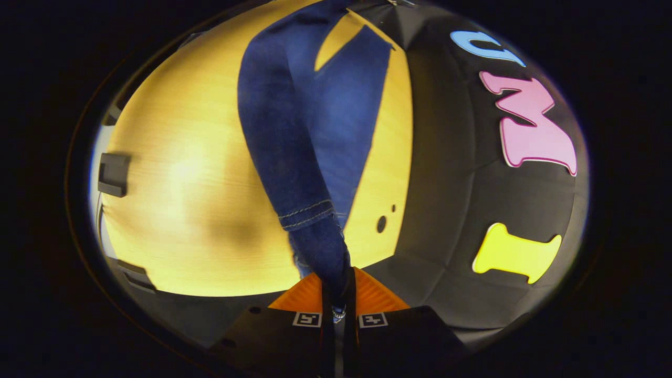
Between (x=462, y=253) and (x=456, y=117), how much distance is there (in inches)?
17.14

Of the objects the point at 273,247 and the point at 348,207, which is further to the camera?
the point at 348,207

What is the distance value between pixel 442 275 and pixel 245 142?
1.951ft

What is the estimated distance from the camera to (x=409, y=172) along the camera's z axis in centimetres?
52.3

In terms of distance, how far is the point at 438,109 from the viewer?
0.40m

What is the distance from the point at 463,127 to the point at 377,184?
32.2 cm

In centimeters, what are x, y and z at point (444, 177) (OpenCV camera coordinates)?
(30.5, -5.0, 40.4)

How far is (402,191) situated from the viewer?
0.52 m

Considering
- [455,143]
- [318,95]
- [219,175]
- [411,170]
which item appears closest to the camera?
[219,175]

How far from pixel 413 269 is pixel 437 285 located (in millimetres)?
110

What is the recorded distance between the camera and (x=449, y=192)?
0.39 metres

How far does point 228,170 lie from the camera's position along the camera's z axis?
7.48 inches

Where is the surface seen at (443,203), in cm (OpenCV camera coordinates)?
(30.0, 3.4, 40.4)

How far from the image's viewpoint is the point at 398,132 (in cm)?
46.8

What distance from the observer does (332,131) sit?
0.960 ft

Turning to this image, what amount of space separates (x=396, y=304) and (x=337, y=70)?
16.94 inches

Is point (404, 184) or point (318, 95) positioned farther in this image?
point (404, 184)

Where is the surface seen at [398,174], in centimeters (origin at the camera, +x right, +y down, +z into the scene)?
(18.7, -6.5, 48.7)

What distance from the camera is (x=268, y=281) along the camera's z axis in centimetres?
24.1

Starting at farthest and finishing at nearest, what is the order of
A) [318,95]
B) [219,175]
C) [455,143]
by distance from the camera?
[455,143] → [318,95] → [219,175]

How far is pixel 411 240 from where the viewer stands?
1.615ft

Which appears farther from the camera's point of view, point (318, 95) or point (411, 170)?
point (411, 170)

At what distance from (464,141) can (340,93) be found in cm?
35.4
